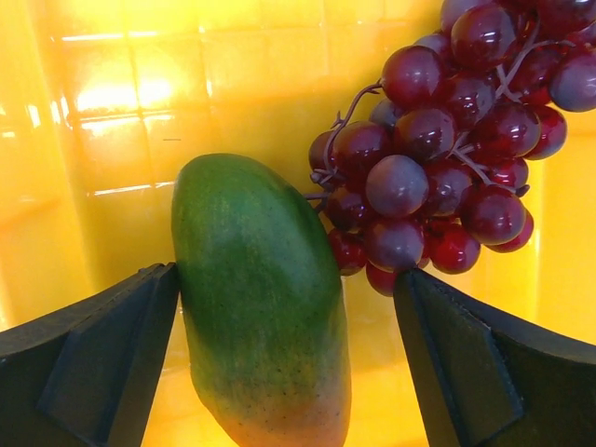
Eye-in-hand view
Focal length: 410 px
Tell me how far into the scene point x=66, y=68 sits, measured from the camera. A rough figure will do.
~0.14m
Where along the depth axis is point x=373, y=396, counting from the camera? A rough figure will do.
~0.21m
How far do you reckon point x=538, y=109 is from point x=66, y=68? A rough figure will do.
~0.17m
